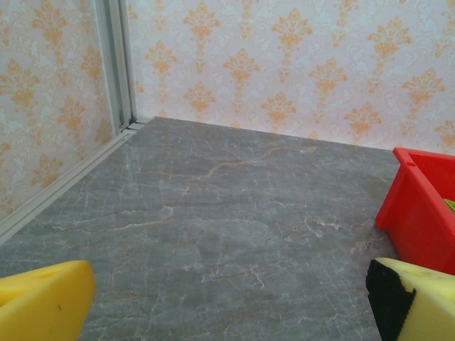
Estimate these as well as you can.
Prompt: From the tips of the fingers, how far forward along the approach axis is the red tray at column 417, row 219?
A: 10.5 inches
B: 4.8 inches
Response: B

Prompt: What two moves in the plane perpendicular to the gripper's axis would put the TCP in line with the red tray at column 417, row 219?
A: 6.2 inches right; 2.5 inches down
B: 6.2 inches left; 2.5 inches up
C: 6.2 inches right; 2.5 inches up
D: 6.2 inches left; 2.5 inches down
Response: A

